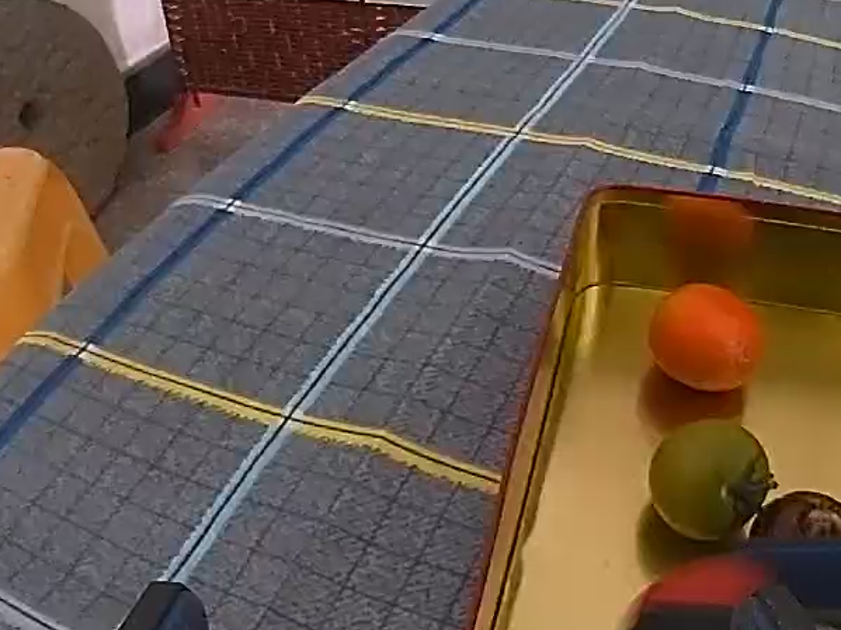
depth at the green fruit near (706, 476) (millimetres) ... 240
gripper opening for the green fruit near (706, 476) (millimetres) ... 36
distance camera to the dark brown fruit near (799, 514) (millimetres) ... 232
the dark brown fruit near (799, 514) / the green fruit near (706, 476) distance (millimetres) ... 30
